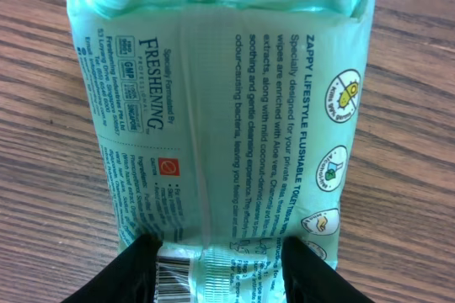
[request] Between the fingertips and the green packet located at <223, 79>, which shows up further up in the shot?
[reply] the green packet located at <223, 79>
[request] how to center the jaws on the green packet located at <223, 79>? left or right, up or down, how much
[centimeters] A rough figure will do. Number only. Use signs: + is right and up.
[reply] [0, 6]
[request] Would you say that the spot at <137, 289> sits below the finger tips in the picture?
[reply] yes
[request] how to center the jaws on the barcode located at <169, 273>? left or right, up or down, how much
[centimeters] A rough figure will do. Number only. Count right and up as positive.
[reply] [-2, 0]
